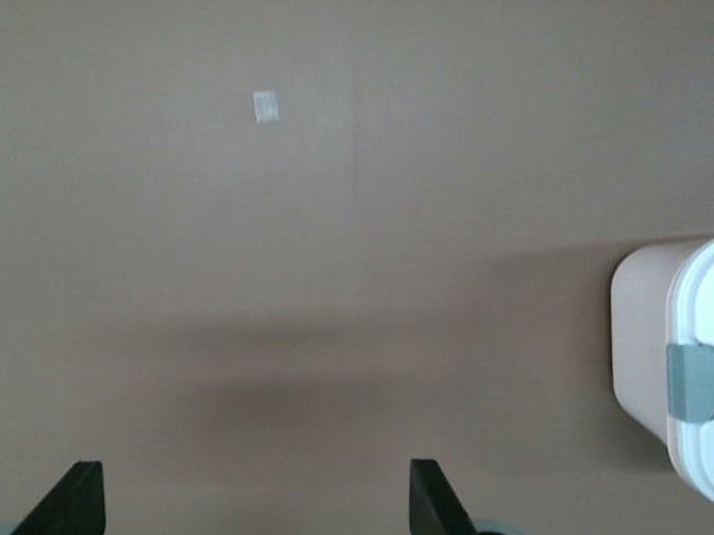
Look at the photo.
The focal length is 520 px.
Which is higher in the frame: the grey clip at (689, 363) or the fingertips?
The grey clip at (689, 363).
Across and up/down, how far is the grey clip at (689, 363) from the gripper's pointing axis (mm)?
330 millimetres to the right, 29 millimetres down.
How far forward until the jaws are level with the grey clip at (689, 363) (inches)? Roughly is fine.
~10 inches.
